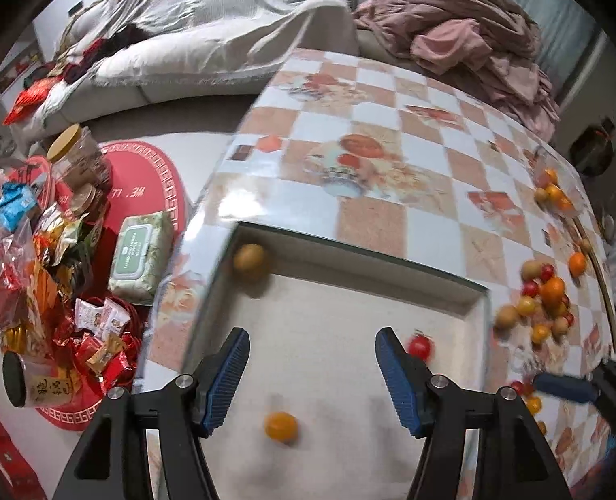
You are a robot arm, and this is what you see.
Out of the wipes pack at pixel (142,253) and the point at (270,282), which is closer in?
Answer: the point at (270,282)
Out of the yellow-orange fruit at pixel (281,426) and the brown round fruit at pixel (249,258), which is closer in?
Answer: the yellow-orange fruit
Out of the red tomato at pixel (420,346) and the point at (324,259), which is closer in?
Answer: the red tomato at pixel (420,346)
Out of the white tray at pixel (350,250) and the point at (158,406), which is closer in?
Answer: the point at (158,406)
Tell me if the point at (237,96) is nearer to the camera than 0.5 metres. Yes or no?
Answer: no
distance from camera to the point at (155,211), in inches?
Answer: 17.2 inches
